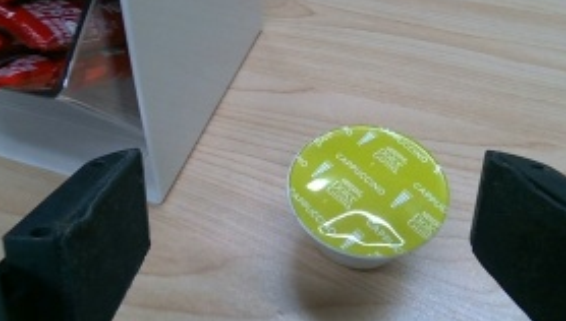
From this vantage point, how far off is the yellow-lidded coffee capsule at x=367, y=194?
14.5cm
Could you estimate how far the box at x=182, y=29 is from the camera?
16.8cm
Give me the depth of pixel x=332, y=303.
16.1cm
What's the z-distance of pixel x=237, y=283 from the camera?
16.6cm
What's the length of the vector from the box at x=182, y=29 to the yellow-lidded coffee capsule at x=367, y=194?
9.3cm
